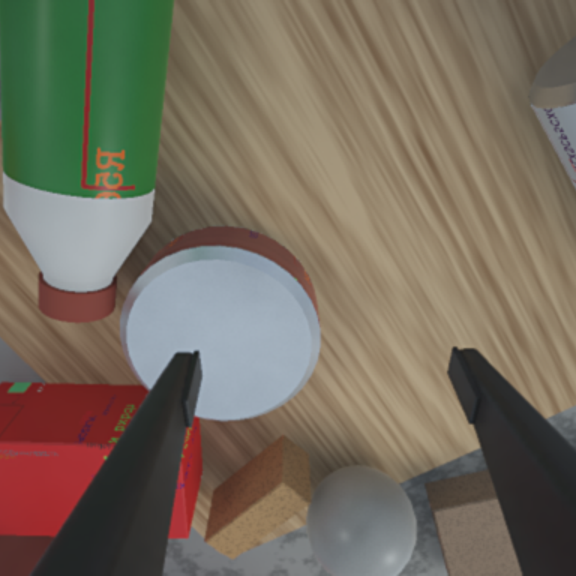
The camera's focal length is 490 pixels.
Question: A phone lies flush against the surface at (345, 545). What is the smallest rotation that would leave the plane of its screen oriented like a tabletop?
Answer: 36°

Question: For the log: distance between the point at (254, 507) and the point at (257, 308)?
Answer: 11.1 centimetres

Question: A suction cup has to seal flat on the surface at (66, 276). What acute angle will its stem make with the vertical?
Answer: 26°

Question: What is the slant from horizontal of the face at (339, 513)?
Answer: 64°

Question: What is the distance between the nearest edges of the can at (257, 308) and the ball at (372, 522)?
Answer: 5.9 centimetres

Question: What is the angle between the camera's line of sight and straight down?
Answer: 25°

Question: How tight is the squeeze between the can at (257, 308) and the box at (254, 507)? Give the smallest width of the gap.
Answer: 3.9 centimetres

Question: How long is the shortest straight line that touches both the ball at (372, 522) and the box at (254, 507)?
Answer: 0.5 centimetres

